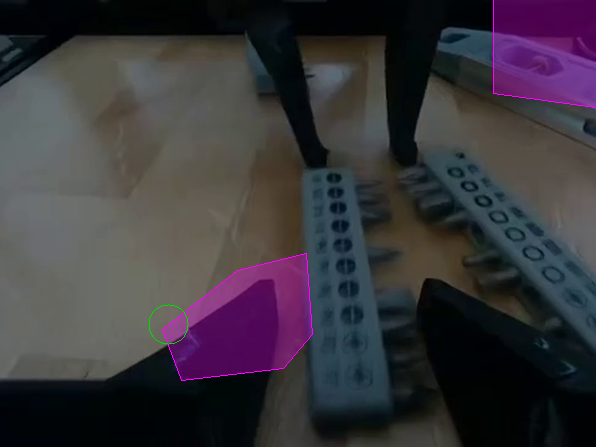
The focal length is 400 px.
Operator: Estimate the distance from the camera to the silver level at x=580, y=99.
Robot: Somewhere near 15.7 cm.
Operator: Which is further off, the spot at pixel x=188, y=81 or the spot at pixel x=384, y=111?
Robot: The spot at pixel x=188, y=81.
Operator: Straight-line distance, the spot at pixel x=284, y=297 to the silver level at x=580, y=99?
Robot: Straight line: 14.2 cm.
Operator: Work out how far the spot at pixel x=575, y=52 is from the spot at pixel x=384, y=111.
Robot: Around 11.4 cm, point to point.
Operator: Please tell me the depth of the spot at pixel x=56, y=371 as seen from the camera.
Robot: Roughly 10.6 cm.
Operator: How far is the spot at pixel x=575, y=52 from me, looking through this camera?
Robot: The spot at pixel x=575, y=52 sits about 20.7 cm away.
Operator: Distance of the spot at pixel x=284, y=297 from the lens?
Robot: Somewhere near 11.7 cm.
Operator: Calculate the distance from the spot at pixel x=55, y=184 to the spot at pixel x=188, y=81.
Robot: Just about 9.4 cm.
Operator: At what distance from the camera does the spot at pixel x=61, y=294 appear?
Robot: Around 12.4 cm.
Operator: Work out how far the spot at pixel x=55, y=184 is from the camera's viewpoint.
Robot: 16.5 cm, roughly.
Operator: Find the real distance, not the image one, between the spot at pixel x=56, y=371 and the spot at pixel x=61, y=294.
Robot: It's about 2.6 cm.
